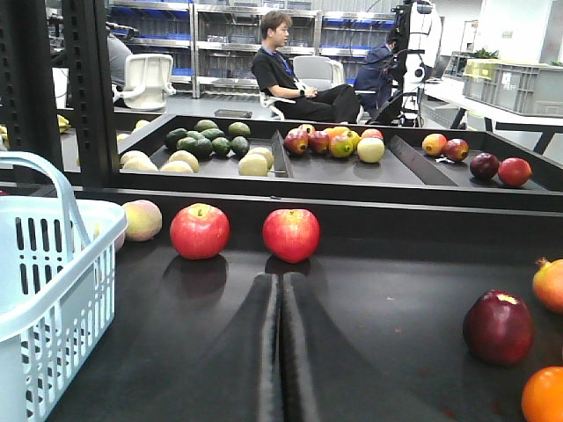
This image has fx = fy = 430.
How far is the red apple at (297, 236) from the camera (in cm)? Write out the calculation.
Physical size ≈ 9.6 cm
Opposite edges: (263, 236), (319, 236)
Apparent size = 319 - 263 = 56 px
Distance from the camera = focal length * physical size / apparent size = 430 * 9.6 / 56 = 73.7 cm
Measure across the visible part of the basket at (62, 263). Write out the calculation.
Physical size ≈ 21.7 cm
Opposite edges: (62, 175), (62, 393)
Apparent size = 393 - 175 = 218 px
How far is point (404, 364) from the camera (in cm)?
52.3
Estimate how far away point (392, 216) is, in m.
0.836
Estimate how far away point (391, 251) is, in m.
0.807
